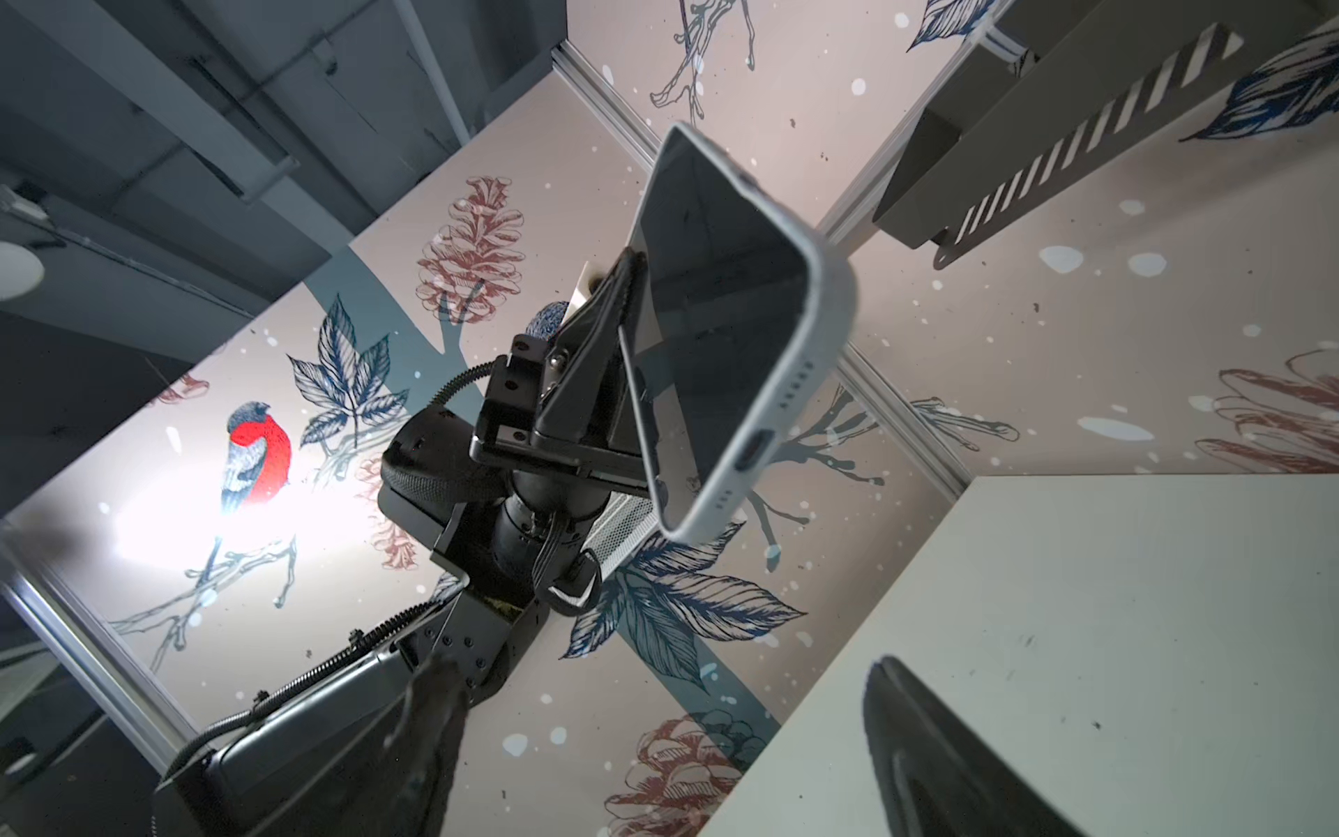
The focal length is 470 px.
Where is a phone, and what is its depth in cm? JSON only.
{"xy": [741, 309], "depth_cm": 10.5}
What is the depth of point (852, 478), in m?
0.778
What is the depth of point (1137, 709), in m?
0.348
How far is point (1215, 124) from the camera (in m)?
0.311
